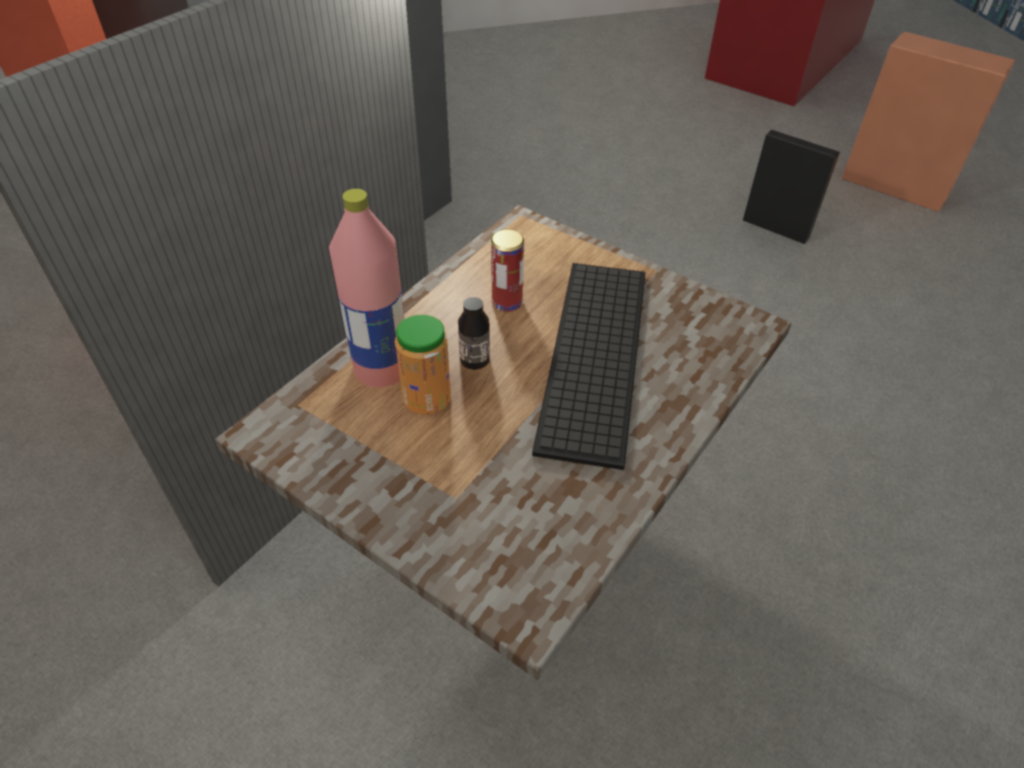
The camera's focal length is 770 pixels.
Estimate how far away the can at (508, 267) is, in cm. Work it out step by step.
Physical size ≈ 13.7 cm
Endpoints: (508, 230), (508, 311)
Size in the image = 311 − 230 = 81 px
Distance = focal length × physical size ÷ size in the image = 770 × 13.7 ÷ 81 = 130.2 cm
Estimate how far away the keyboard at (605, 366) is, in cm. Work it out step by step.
Physical size ≈ 12.6 cm
Endpoints: (552, 360), (634, 370)
Size in the image = √((634 − 552)² + (370 − 360)²) = 83 px
Distance = focal length × physical size ÷ size in the image = 770 × 12.6 ÷ 83 = 116.9 cm
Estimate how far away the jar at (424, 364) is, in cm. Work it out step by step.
Physical size ≈ 14.9 cm
Endpoints: (417, 315), (431, 413)
Size in the image = √((431 − 417)² + (413 − 315)²) = 99 px
Distance = focal length × physical size ÷ size in the image = 770 × 14.9 ÷ 99 = 115.9 cm
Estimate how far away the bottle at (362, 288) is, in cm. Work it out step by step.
Physical size ≈ 8.5 cm
Endpoints: (338, 291), (400, 284)
Size in the image = √((400 − 338)² + (291 − 284)²) = 62 px
Distance = focal length × physical size ÷ size in the image = 770 × 8.5 ÷ 62 = 105.6 cm
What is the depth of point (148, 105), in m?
1.089
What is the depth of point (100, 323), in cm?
118.2
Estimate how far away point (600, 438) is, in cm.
109.5
